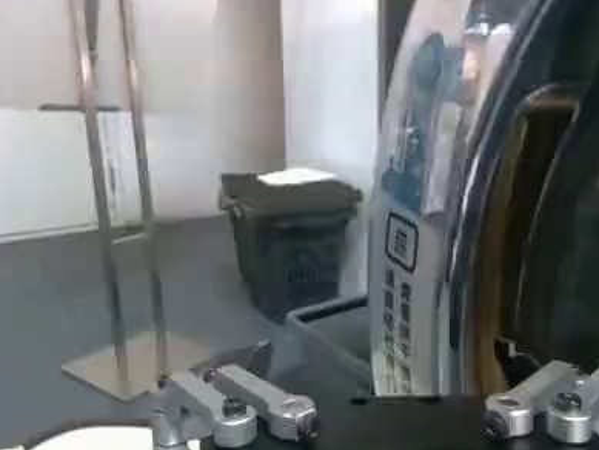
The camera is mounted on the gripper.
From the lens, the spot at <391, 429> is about 13.6 centimeters away.
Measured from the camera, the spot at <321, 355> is 92.8 centimeters away.
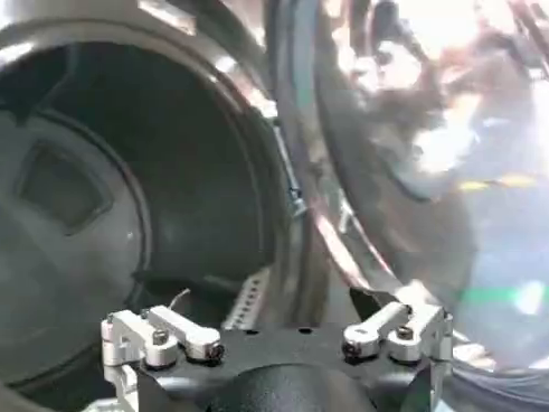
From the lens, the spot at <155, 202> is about 102.7 centimeters away.
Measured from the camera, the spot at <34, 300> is 91.8 centimeters away.
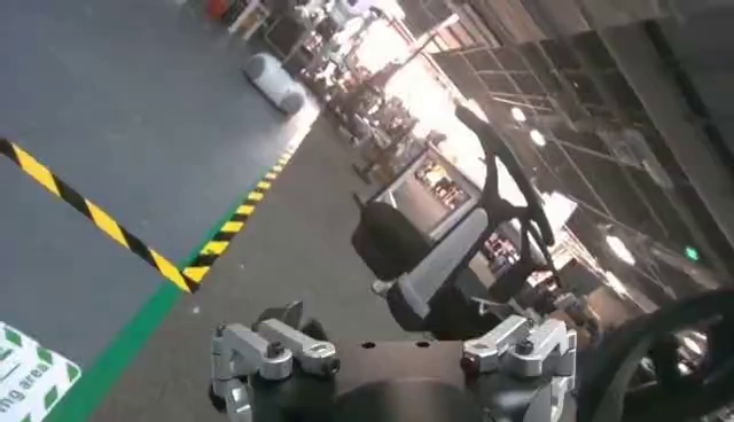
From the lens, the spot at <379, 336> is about 166.1 centimeters away.
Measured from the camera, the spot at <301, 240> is 178.4 centimeters away.
